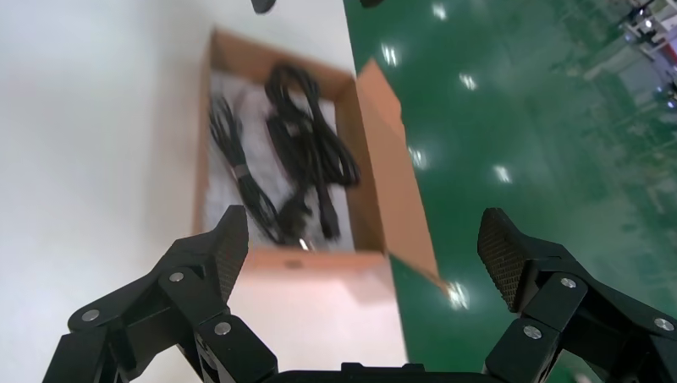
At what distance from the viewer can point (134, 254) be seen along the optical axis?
300 mm

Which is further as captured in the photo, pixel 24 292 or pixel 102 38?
pixel 102 38

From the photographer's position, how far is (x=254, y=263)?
0.315 metres

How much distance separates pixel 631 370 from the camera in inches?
3.39

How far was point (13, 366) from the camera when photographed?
24.3 centimetres

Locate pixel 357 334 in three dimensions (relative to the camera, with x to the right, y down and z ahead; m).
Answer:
(0.018, 0.136, 0.347)

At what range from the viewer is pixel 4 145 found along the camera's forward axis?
296mm

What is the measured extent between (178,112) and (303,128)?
0.413ft

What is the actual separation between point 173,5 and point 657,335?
1.642ft

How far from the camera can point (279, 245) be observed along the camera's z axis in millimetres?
350

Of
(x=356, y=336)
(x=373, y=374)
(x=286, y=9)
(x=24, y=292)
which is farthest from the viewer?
(x=286, y=9)

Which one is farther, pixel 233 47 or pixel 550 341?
pixel 233 47

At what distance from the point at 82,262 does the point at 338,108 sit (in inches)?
11.89

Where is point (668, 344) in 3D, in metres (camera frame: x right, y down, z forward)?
(0.072, 0.033, 0.078)

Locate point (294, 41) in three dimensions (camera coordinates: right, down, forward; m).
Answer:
(-0.057, -0.197, 0.487)

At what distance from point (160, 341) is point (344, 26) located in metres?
0.534

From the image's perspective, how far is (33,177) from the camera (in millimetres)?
295

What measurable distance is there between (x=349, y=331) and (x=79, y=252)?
0.236 metres

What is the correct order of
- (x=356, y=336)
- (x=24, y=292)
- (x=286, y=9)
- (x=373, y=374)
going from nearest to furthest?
(x=373, y=374) → (x=24, y=292) → (x=356, y=336) → (x=286, y=9)

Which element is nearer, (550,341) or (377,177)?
(550,341)

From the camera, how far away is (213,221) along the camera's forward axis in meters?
0.334

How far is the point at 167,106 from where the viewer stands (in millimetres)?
369

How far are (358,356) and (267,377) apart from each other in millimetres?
294
